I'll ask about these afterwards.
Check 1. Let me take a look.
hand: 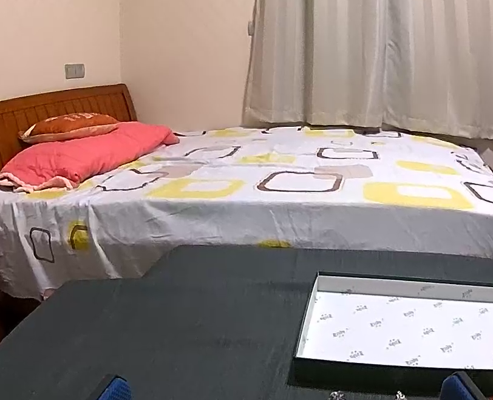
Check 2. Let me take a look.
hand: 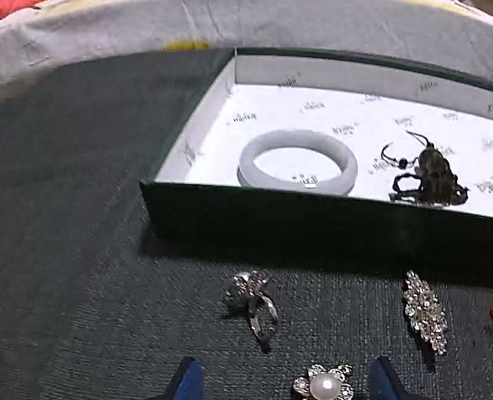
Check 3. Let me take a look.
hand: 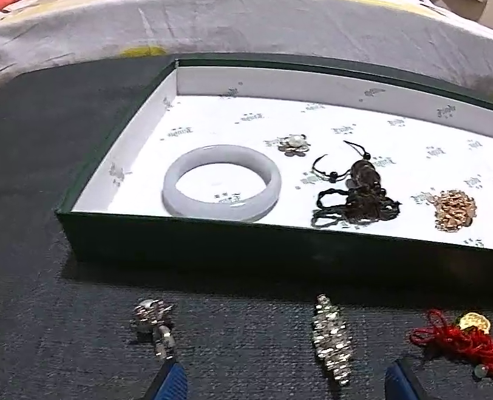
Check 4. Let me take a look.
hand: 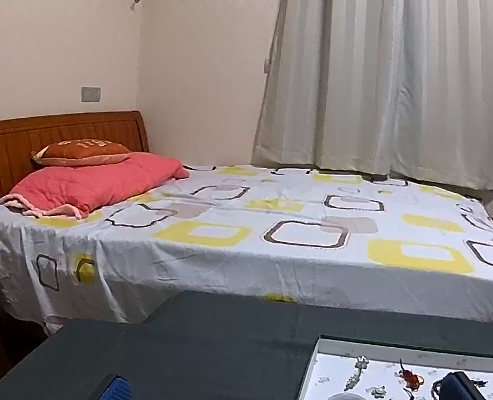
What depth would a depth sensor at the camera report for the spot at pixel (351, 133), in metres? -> 2.04
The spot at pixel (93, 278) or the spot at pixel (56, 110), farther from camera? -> spot at pixel (56, 110)
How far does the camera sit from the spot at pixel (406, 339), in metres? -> 0.63
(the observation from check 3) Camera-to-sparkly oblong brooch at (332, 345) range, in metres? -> 0.14
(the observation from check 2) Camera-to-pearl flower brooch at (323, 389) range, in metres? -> 0.11
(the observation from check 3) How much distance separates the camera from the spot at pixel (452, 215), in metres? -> 0.21
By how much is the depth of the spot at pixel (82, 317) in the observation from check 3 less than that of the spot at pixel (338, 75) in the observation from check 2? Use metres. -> 0.16
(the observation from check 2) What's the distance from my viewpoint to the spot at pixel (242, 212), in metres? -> 0.16
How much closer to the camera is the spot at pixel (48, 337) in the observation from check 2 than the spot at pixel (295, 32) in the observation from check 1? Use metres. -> 1.87
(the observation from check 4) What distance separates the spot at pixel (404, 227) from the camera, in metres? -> 1.08
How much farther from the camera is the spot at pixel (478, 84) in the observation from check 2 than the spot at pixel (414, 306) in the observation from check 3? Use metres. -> 0.13
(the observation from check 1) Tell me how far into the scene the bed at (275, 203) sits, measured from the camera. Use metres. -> 0.84
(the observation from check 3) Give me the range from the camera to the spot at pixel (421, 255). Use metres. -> 0.15
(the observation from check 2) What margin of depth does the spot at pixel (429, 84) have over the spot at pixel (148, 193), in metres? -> 0.14
